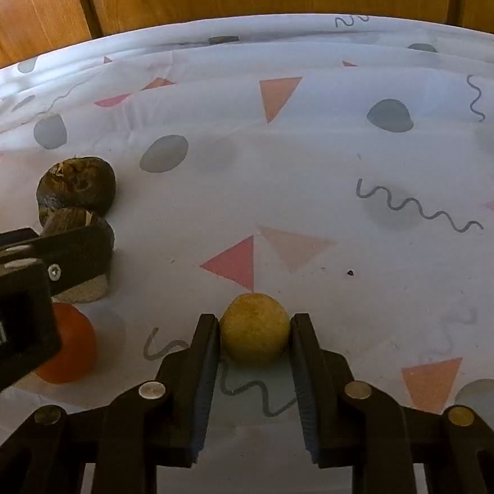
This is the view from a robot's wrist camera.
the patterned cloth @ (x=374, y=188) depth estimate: 16 centimetres
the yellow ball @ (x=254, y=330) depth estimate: 11 centimetres
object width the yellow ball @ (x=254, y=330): 2 centimetres
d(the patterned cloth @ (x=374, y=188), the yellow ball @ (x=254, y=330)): 10 centimetres
